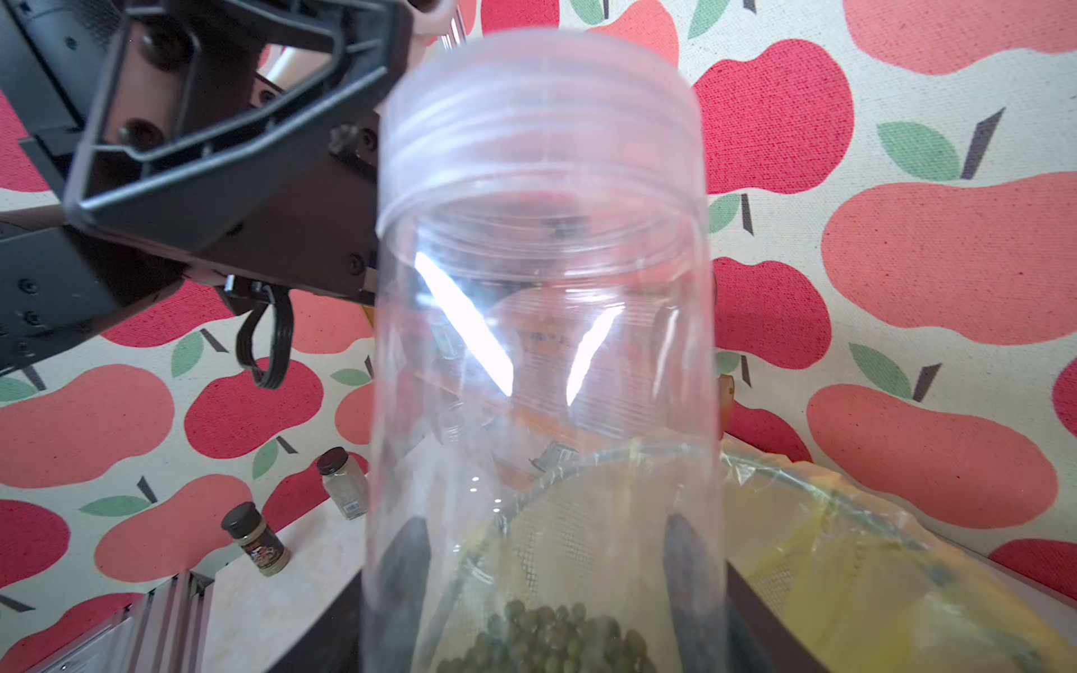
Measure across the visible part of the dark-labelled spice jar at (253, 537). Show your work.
Actual span ≈ 11.1 cm
Endpoints: (232, 509), (279, 570)
Span in the image = √((279 − 232)² + (570 − 509)²) = 77 px
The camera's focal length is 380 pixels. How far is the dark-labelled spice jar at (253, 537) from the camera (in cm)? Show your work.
Depth = focal length × actual span ÷ span in the image = 380 × 11.1 ÷ 77 = 54.8 cm
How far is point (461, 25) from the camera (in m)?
0.601
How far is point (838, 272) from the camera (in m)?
0.392
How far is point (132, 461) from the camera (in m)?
0.552
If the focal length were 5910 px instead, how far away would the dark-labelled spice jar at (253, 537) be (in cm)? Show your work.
Depth = focal length × actual span ÷ span in the image = 5910 × 11.1 ÷ 77 = 852.0 cm
